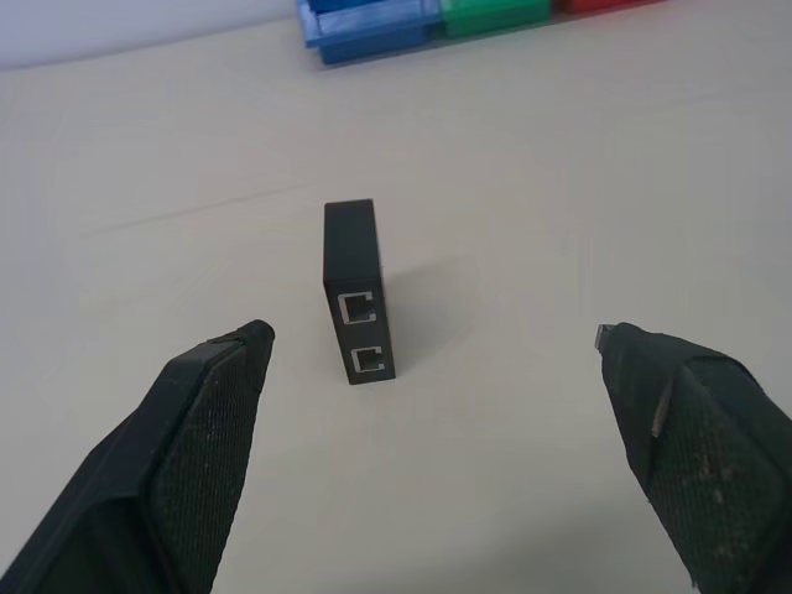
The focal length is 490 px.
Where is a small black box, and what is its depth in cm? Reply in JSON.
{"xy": [353, 272], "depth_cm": 16.0}
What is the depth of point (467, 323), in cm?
20.7
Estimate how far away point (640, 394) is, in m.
0.083
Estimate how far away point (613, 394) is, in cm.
9.4
